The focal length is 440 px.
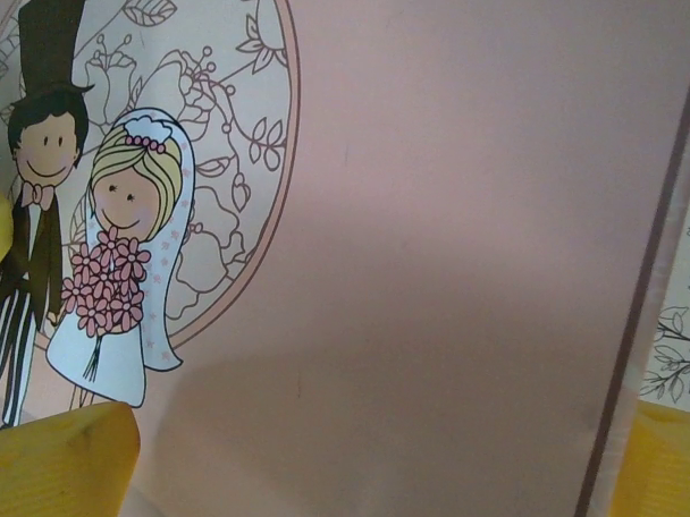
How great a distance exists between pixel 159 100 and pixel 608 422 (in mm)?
110

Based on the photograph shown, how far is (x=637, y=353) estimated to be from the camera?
64 millimetres

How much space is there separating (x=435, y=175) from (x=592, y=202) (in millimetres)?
25

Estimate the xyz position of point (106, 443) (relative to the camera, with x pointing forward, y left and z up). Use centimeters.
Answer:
(8.5, 4.6, -3.6)

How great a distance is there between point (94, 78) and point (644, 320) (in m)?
0.13

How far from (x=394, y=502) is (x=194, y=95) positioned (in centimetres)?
9.2

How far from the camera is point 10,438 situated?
0.08 m

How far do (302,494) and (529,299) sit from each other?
56 millimetres

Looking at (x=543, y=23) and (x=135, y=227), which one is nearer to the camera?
(x=543, y=23)

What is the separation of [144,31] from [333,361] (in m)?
0.09

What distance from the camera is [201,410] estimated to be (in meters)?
0.10

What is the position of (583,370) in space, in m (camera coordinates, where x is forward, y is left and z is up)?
(0.067, -0.036, -0.017)

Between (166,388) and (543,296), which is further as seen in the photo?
(166,388)

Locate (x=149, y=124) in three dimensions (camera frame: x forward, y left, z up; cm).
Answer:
(10.4, 4.6, 3.2)

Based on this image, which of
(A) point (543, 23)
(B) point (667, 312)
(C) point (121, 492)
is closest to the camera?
(A) point (543, 23)

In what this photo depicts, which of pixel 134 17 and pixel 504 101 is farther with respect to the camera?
pixel 134 17

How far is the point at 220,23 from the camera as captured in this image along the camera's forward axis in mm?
96

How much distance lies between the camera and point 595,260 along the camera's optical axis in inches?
2.60

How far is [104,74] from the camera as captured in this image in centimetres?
11.1

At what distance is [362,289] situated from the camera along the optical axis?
8.1 centimetres

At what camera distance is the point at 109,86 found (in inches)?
4.33

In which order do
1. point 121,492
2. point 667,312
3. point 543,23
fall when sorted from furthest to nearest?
point 667,312 → point 121,492 → point 543,23

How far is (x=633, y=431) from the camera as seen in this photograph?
74mm
